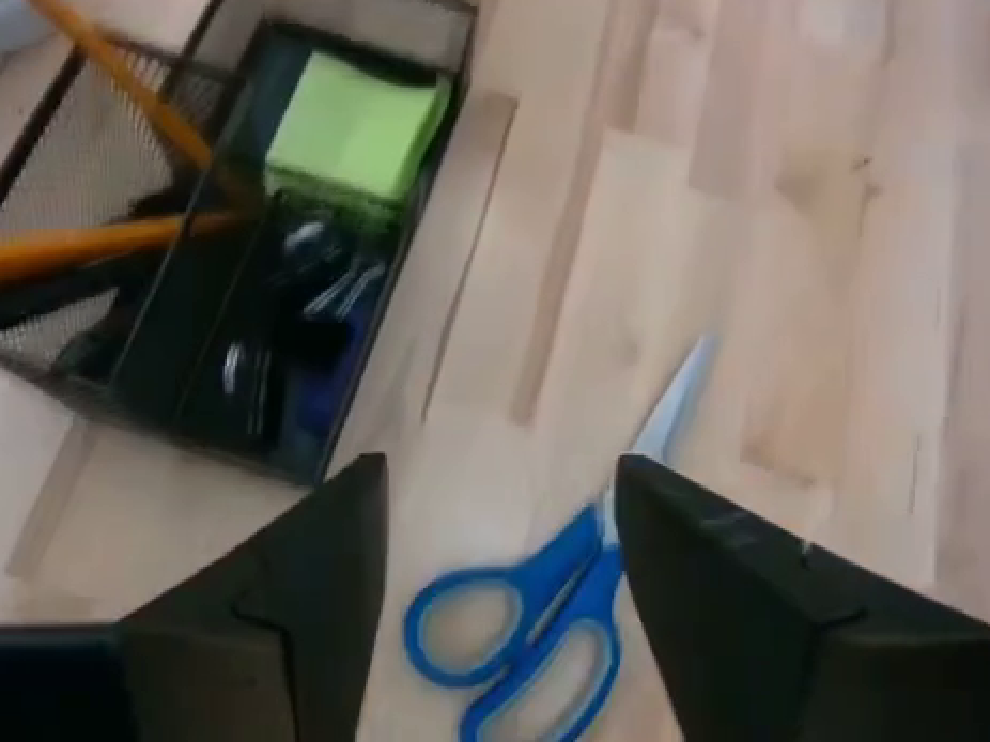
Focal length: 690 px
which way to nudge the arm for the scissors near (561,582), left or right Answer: right
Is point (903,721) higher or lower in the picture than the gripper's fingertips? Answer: lower
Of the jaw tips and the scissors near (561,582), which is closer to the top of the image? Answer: the jaw tips
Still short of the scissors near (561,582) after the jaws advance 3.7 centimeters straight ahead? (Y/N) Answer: Y
